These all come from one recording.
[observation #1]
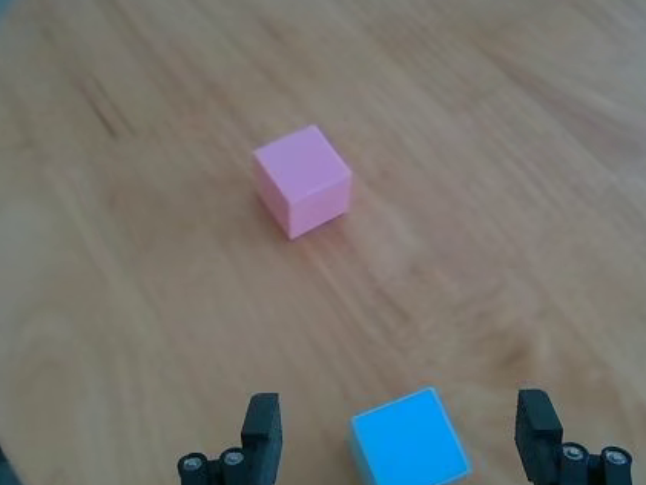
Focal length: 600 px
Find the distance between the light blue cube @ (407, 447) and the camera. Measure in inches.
7.6
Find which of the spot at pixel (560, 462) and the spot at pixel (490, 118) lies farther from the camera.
spot at pixel (490, 118)
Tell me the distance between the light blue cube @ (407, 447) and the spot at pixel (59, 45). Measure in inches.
10.6
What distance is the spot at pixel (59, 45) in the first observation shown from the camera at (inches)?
12.7
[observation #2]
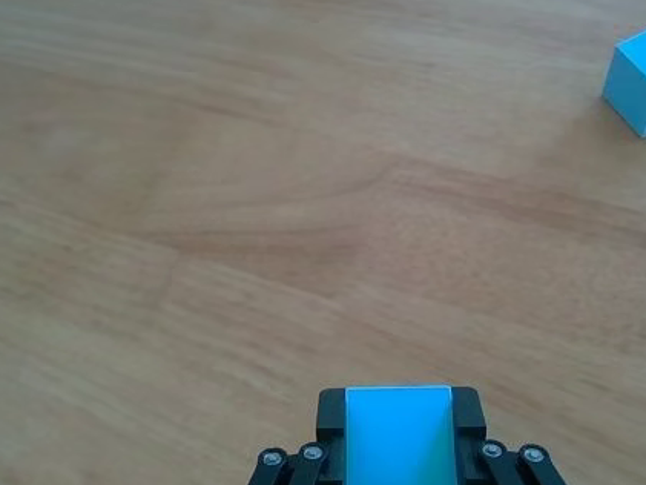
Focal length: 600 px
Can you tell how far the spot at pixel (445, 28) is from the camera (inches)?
12.1
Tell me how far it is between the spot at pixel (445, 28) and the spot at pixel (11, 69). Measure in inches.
9.7
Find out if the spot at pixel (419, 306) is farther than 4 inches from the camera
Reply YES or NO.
YES.
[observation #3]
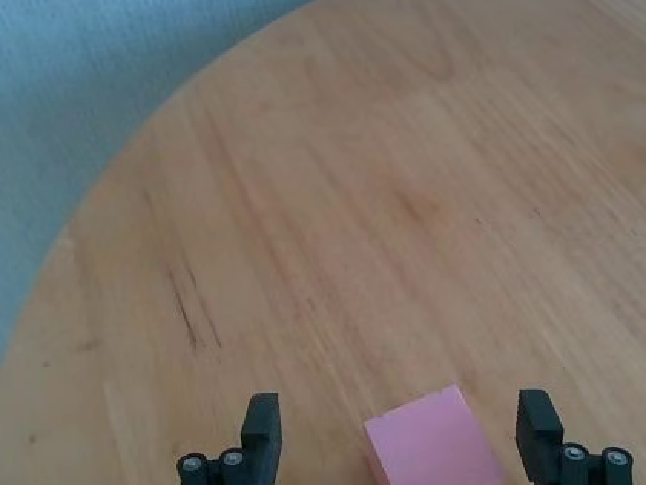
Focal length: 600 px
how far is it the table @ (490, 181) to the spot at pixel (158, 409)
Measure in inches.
6.5
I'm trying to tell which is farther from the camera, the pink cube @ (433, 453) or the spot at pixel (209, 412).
spot at pixel (209, 412)
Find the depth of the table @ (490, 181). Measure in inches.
10.4
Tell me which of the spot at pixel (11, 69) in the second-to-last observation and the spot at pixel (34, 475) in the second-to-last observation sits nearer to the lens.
spot at pixel (34, 475) in the second-to-last observation
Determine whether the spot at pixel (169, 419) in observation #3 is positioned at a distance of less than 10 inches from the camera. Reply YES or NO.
YES.
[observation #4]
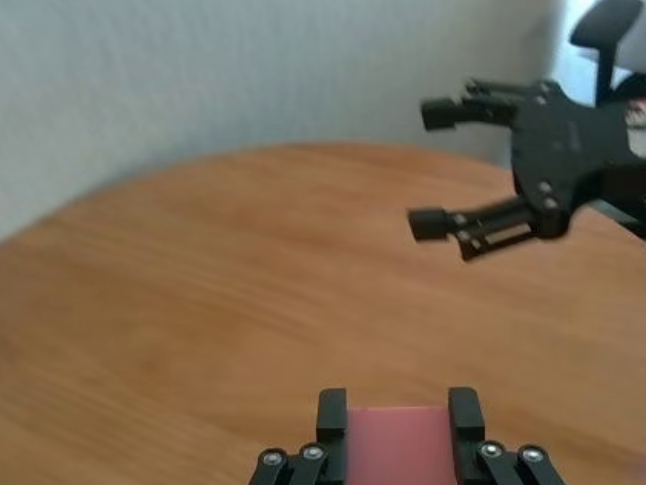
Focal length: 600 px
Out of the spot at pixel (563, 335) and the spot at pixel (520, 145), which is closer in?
spot at pixel (520, 145)
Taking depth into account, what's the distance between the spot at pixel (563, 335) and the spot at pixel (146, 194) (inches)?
14.1
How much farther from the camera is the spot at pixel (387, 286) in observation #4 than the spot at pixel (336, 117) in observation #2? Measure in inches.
5.2
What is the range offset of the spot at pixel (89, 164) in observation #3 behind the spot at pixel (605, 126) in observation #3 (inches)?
8.4
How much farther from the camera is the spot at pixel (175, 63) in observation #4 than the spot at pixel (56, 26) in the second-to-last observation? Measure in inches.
6.5
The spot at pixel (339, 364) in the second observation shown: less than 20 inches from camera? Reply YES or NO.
YES.
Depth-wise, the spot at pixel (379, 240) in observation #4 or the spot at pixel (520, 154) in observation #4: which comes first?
spot at pixel (520, 154) in observation #4
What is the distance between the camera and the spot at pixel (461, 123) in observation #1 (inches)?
12.0
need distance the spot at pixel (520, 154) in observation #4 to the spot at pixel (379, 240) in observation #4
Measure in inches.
7.1
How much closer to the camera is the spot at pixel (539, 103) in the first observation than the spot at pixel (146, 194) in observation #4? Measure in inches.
8.7
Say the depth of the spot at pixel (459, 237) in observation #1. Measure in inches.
10.6
